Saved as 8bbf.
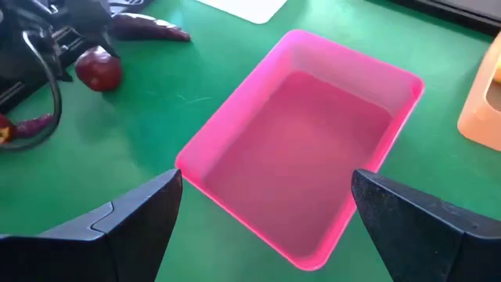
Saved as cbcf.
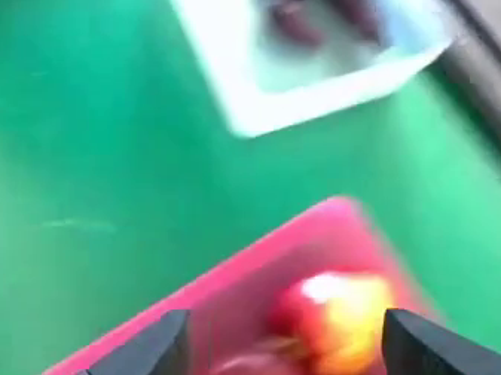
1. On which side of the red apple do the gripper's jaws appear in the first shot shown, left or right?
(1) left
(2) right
(2)
